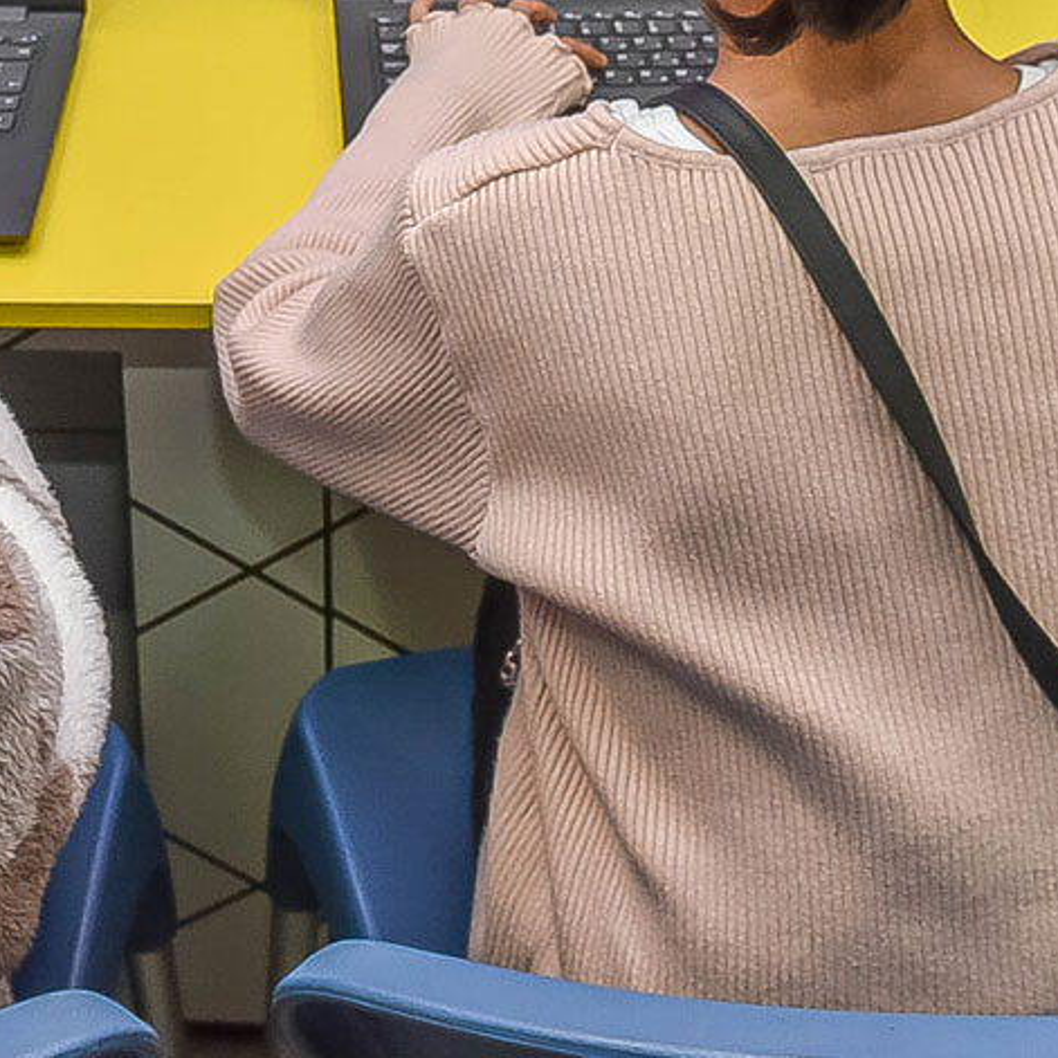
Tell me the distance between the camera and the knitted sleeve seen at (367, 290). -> about 1.35 m
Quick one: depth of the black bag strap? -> about 1.24 m
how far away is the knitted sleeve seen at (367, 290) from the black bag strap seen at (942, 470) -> about 0.27 m
